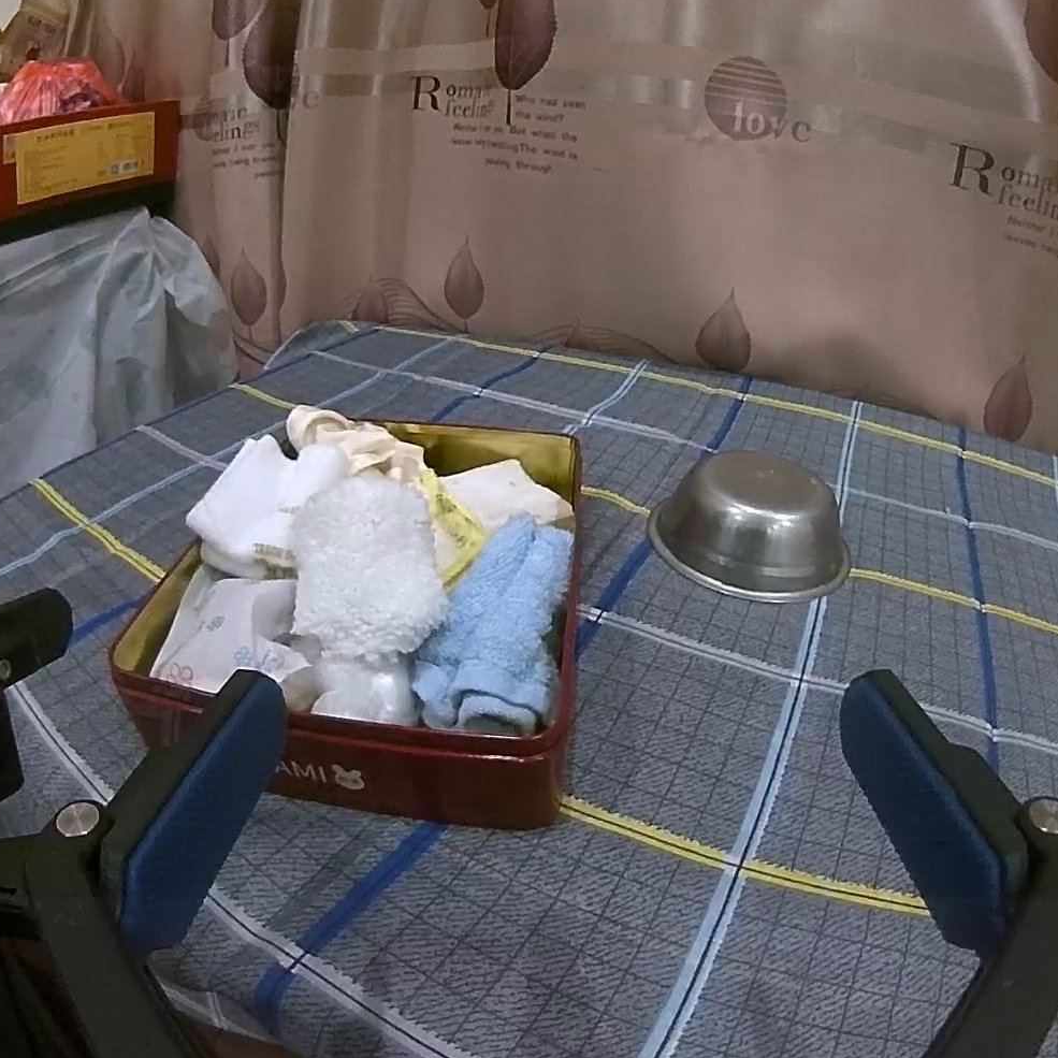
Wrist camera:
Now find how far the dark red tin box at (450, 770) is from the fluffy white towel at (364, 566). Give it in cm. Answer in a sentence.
The fluffy white towel at (364, 566) and the dark red tin box at (450, 770) are 8 cm apart.
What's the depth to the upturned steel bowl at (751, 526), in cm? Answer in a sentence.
The estimated depth of the upturned steel bowl at (751, 526) from the camera is 35 cm.
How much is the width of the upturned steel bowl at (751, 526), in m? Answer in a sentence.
The upturned steel bowl at (751, 526) is approximately 0.12 m in width.
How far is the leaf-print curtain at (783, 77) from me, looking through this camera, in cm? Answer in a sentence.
From where the picture was taken, the leaf-print curtain at (783, 77) is about 47 cm away.
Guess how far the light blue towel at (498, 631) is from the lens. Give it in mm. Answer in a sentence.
The light blue towel at (498, 631) appears at a camera distance of 238 mm.
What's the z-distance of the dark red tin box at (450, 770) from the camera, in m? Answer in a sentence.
The dark red tin box at (450, 770) lies at roughly 0.20 m from the camera.
